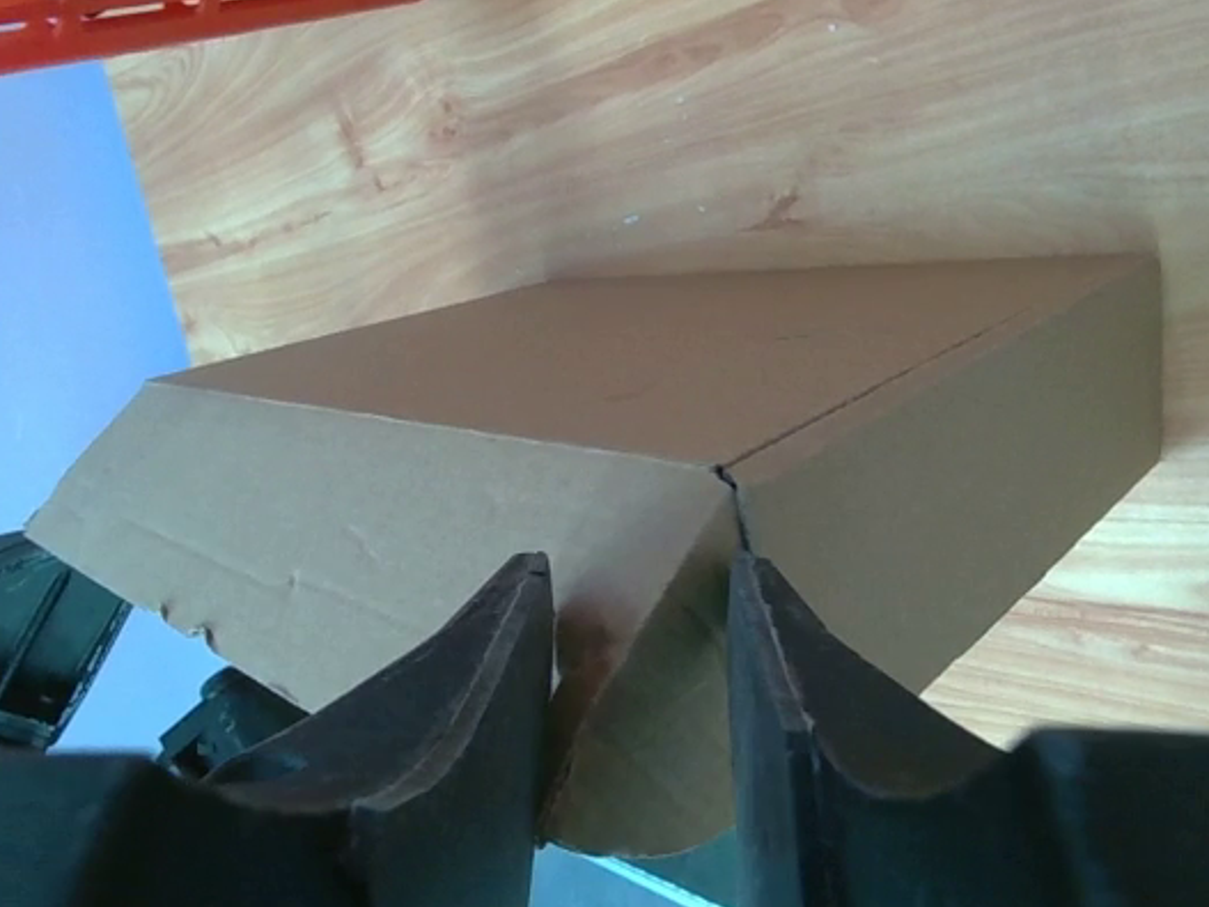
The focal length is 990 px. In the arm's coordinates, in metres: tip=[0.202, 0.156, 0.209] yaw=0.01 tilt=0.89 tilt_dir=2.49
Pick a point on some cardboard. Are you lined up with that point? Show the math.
Cardboard: at (877, 419)
Going straight down, the gripper lands at: (595, 572)
Offset right in the image: about 0.015 m
Offset up in the image: about 0.016 m
Image right, in the arm's axes = (cos(yaw), sin(yaw)) = (cos(0.01), sin(0.01)) = (1.000, 0.010)
Image up, in the arm's axes = (-sin(yaw), cos(yaw)) = (-0.010, 1.000)
Move = offset right * image right + offset up * image up = 0.015 * (1.000, 0.010) + 0.016 * (-0.010, 1.000) = (0.015, 0.016) m
Target = tip + move = (0.202, 0.156) + (0.015, 0.016) = (0.217, 0.172) m
Distance to move = sqrt(0.015^2 + 0.016^2) = 0.022 m
Lined up (within 0.02 m)? 0.022 >= 0.02, so no
